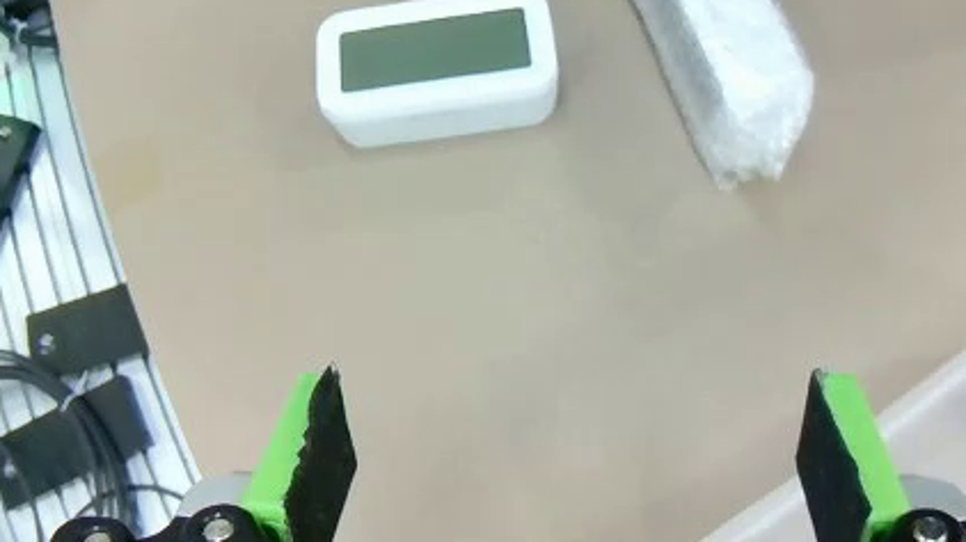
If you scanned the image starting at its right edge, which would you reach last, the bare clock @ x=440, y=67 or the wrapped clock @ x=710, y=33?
The bare clock.
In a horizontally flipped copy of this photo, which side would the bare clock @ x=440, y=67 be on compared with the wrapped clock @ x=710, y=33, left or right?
Right.
